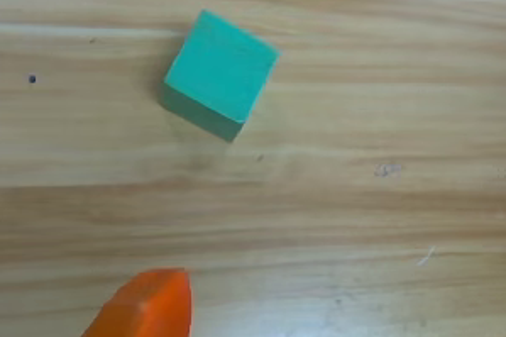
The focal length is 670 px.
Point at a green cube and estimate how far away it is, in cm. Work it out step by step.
Pixel: (217, 77)
Endpoints: (192, 123), (242, 30)
Size in the image = sqrt((242 - 192)^2 + (123 - 30)^2) = 106 px
True size ≈ 5.1 cm
Depth = focal length * true size / size in the image = 670 * 5.1 / 106 = 32.2 cm
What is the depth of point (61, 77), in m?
0.321
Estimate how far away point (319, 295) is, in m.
0.352
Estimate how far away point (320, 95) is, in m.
0.359
